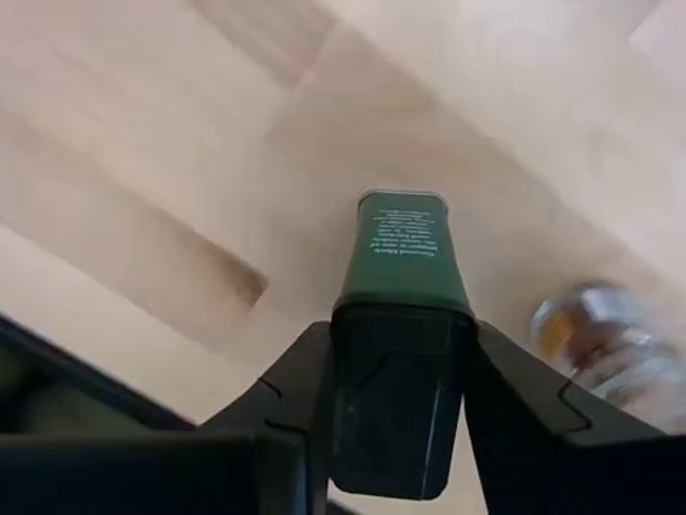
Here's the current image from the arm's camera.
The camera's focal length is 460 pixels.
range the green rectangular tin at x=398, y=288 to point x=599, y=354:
8 cm.
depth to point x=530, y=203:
17 cm.
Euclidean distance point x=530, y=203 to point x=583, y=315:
4 cm.
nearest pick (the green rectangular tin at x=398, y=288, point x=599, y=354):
The green rectangular tin at x=398, y=288.
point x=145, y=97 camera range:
16 cm.
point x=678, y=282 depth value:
17 cm.
